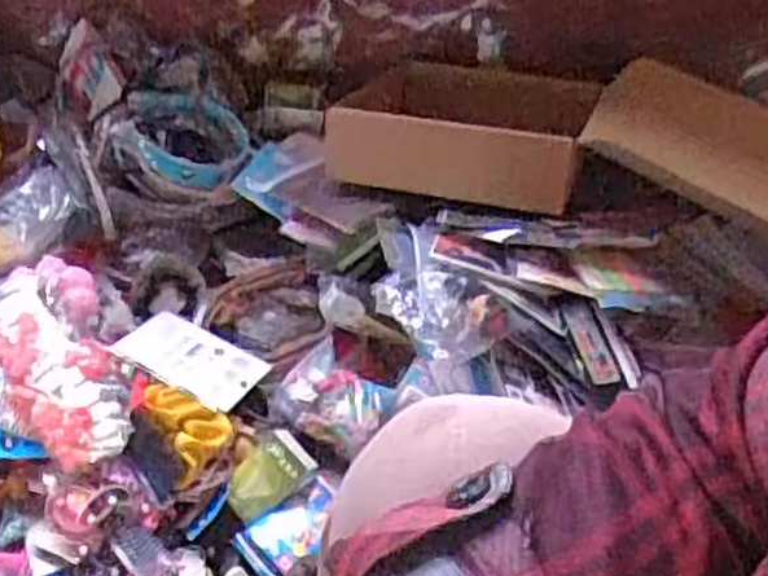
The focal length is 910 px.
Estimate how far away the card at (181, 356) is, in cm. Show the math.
Edge pixels: (135, 328), (250, 391)
Physical span ≈ 13.5 cm
Span in the image = sqrt((250 - 135)^2 + (391 - 328)^2) = 131 px
Depth = focal length * physical span / span in the image = 910 * 13.5 / 131 = 93.8 cm
